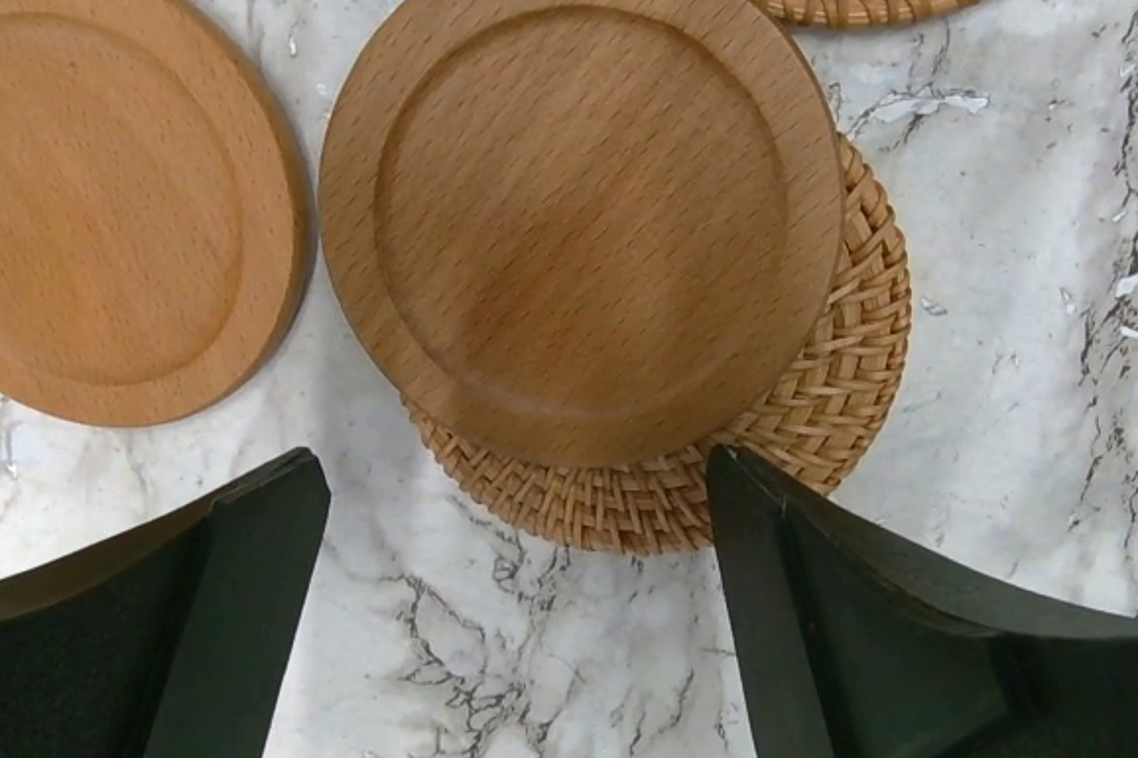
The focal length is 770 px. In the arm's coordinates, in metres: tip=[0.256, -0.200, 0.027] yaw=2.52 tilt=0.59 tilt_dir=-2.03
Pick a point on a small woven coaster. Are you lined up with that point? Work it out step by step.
Small woven coaster: pixel (818, 418)
Spot straight below the gripper: (515, 464)
Gap right in the picture ≈ 0.058 m
Gap up in the picture ≈ 0.008 m
Picture right, in the arm's axes = (cos(yaw), sin(yaw)) = (cos(2.52), sin(2.52)) = (-0.813, 0.582)
Picture up, in the arm's axes = (-sin(yaw), cos(yaw)) = (-0.582, -0.813)
Move = gap right × picture right + gap up × picture up = 0.058 × (-0.813, 0.582) + 0.008 × (-0.582, -0.813) = (-0.052, 0.027) m
Target = tip + move = (0.256, -0.200) + (-0.052, 0.027) = (0.204, -0.173) m
Length of the move = √((-0.052)² + 0.027²) = 0.059 m
Lined up (within 0.02 m)? 0.059 ≥ 0.02, so no
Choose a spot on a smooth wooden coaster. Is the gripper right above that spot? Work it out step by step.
Smooth wooden coaster: pixel (115, 209)
Spot straight below the gripper: (515, 464)
Gap right in the picture ≈ -0.077 m
Gap up in the picture ≈ 0.047 m
Picture right, in the arm's axes = (cos(yaw), sin(yaw)) = (cos(2.52), sin(2.52)) = (-0.813, 0.582)
Picture up, in the arm's axes = (-sin(yaw), cos(yaw)) = (-0.582, -0.813)
Move = gap right × picture right + gap up × picture up = -0.077 × (-0.813, 0.582) + 0.047 × (-0.582, -0.813) = (0.035, -0.083) m
Target = tip + move = (0.256, -0.200) + (0.035, -0.083) = (0.291, -0.283) m
Length of the move = √(0.035² + (-0.083)²) = 0.090 m
Lined up (within 0.02 m)? 0.090 ≥ 0.02, so no
